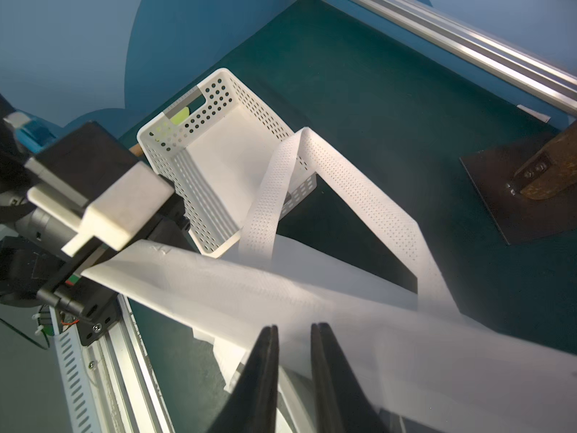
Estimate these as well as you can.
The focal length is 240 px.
1. Quick one: depth of the spot at (126, 364)? Answer in a sentence.
The range from the camera to the spot at (126, 364) is 40.2 centimeters.
2. The spot at (121, 412): more than 93 centimeters from the lens or not? Reply YES or NO.
NO
3. Do you think the spot at (199, 77) or the spot at (132, 379) is closer to the camera? Answer in a sentence.
Between the spot at (199, 77) and the spot at (132, 379), the lens is nearest to the spot at (132, 379).
4. The spot at (534, 144) — depth? Answer in a sentence.
From where the picture was taken, the spot at (534, 144) is about 38.3 centimeters away.
5. How much is the distance from the spot at (121, 412) to the spot at (133, 386)? Reply in plain English.
Straight-line distance, the spot at (121, 412) to the spot at (133, 386): 3.3 centimeters.
6. I want to know how far the spot at (133, 386) is from the camera. Answer in a sentence.
The camera depth at the spot at (133, 386) is 38.8 centimeters.
7. Tell me if the spot at (213, 226) is beyond 30 centimeters from the camera. Reply YES or NO.
YES
8. If you stretched a string from the spot at (132, 379) straight to the spot at (213, 226), how long would it be? Answer in a sentence.
The distance separating the spot at (132, 379) and the spot at (213, 226) is roughly 25.2 centimeters.
